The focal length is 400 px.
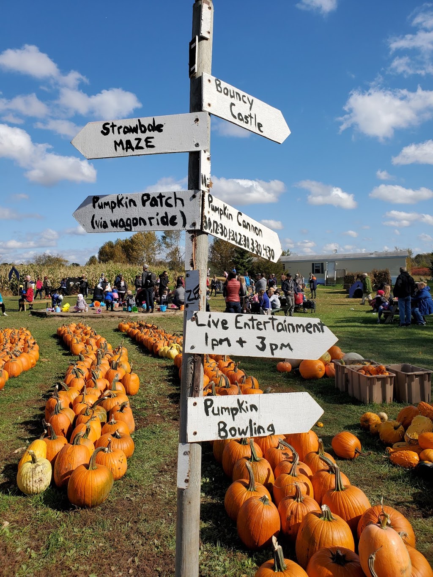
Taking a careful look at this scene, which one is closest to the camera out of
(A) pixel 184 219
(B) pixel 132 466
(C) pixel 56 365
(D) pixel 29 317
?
(A) pixel 184 219

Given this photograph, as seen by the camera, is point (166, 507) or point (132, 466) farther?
point (132, 466)

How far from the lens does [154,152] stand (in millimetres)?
2186

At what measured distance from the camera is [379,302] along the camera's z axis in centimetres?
1731

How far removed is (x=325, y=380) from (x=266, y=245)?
5.58 metres

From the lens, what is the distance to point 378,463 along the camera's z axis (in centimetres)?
415

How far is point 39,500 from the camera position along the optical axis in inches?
137

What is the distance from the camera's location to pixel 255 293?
22.9 m

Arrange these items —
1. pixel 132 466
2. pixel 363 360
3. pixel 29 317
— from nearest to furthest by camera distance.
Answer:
pixel 132 466 → pixel 363 360 → pixel 29 317

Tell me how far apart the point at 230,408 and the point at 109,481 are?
2.08 metres

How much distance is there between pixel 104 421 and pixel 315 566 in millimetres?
3050

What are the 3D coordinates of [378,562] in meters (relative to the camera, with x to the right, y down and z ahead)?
(0.93, 1.57, 2.30)

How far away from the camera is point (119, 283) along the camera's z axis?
2248 cm

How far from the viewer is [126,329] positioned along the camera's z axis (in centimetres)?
1277

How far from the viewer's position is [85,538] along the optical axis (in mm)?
3008

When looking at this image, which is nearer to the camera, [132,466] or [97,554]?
[97,554]

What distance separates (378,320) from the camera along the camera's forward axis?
15.1 metres

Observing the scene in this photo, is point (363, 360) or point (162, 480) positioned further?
point (363, 360)

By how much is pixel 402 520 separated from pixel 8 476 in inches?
136

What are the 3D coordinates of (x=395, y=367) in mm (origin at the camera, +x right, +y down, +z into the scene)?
(2818, 1254, 6336)

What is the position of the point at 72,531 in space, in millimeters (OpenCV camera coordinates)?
(-1108, 1868, 3092)

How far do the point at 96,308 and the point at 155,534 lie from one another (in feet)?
53.9

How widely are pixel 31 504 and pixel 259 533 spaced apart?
77.7 inches
